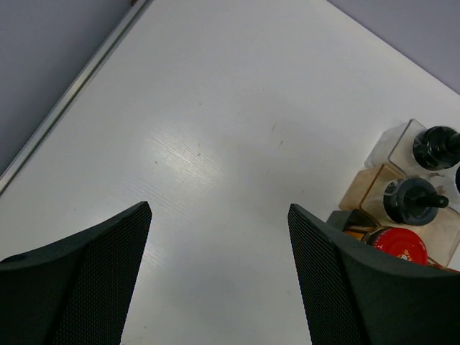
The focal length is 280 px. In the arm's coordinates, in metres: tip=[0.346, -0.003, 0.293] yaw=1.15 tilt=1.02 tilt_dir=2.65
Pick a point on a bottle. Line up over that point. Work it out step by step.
Bottle: pixel (417, 150)
Spot straight below the gripper: (202, 210)
Gap right in the image ~ 0.282 m
Gap up in the image ~ 0.083 m
Image right, in the arm's axes = (cos(yaw), sin(yaw)) = (cos(1.15), sin(1.15)) = (0.408, 0.913)
Image up, in the arm's axes = (-sin(yaw), cos(yaw)) = (-0.913, 0.408)
Move = gap right * image right + gap up * image up = 0.282 * (0.408, 0.913) + 0.083 * (-0.913, 0.408) = (0.039, 0.291) m
New position = tip + move = (0.346, -0.003) + (0.039, 0.291) = (0.385, 0.288) m
Length of the move = sqrt(0.039**2 + 0.291**2) = 0.294 m
Lined up before the move (within 0.02 m)? 0.294 >= 0.02, so no
